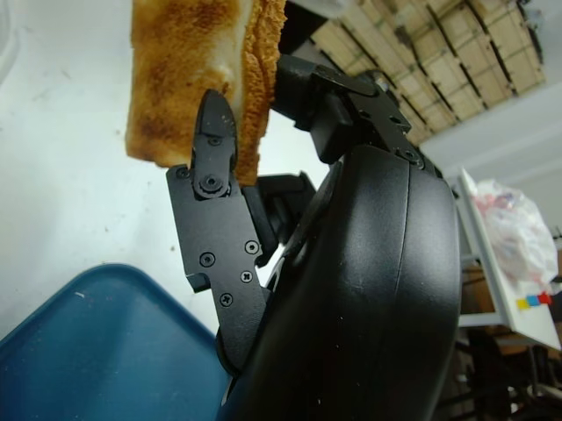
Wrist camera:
Which one is closer up, the point at <61, 283> or the point at <156, 216>?
A) the point at <156, 216>
B) the point at <61, 283>
B)

How far is the point at <187, 364> from where the picture was taken?
A) 4.8 centimetres
B) 22.1 centimetres
C) 13.3 centimetres
D) 8.0 centimetres
B)

What depth would a depth sensor at the camera report for the point at <207, 196>?
A) 7.7 centimetres
B) 12.7 centimetres
C) 20.7 centimetres
A)

Find the depth of the point at <499, 273>.
A) 120.2 centimetres
B) 179.8 centimetres
A)

Which has the larger depth value, the point at <396, 64> or the point at <103, 17>?
A) the point at <396, 64>
B) the point at <103, 17>
A)

How much distance lies between the point at <396, 64> and the point at <103, 17>, point to point?
A) 428.2 centimetres
B) 257.8 centimetres
B)

